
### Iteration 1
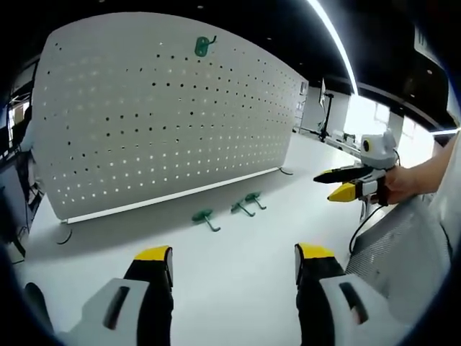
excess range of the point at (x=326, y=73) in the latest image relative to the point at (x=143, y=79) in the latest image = 302 cm
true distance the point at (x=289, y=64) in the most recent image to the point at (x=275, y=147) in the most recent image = 447 cm

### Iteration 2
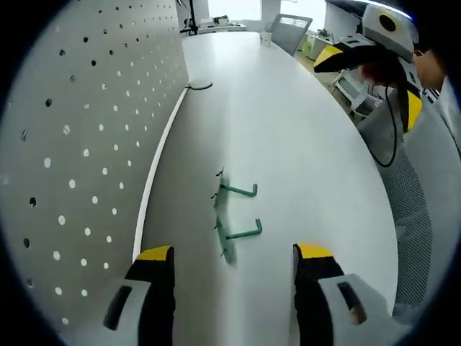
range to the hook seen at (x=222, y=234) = 13 cm

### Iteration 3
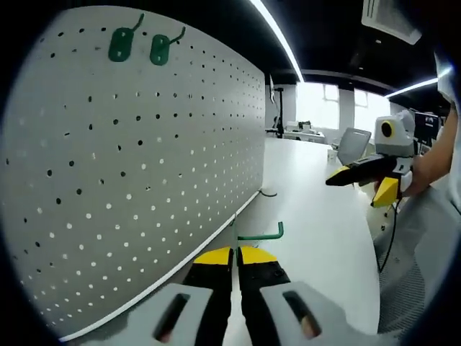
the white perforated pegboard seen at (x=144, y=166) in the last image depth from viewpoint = 15 cm

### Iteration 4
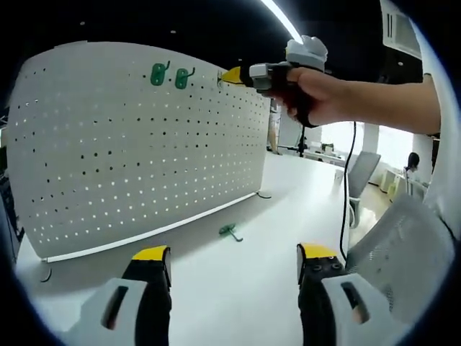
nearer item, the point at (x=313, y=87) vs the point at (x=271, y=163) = the point at (x=313, y=87)
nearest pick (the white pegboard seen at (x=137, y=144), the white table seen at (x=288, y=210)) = the white pegboard
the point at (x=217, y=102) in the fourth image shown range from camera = 32 cm
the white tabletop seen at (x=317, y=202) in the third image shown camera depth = 41 cm

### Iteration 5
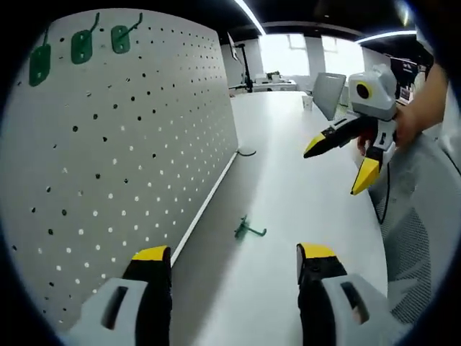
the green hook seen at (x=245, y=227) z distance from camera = 25 cm
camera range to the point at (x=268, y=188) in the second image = 17 cm
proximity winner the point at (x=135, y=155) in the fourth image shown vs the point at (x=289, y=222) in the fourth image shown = the point at (x=135, y=155) in the fourth image shown
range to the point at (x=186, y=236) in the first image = 23 cm
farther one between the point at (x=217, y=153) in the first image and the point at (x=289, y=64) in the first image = the point at (x=289, y=64) in the first image
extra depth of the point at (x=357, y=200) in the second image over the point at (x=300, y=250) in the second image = 6 cm
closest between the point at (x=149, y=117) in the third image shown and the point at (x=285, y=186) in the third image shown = the point at (x=149, y=117) in the third image shown
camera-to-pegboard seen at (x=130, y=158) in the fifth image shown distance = 14 cm
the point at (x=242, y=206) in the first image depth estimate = 32 cm
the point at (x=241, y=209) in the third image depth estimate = 39 cm
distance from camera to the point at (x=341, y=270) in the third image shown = 18 cm
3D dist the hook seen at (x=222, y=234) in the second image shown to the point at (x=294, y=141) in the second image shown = 16 cm
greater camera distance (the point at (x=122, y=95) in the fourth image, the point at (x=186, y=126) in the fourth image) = the point at (x=186, y=126) in the fourth image
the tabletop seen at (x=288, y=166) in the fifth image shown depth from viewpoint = 37 cm
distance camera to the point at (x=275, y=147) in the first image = 49 cm
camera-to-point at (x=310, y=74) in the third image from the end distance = 383 cm
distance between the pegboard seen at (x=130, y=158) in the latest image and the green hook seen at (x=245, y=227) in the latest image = 20 cm
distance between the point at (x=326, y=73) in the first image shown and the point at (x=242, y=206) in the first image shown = 514 cm
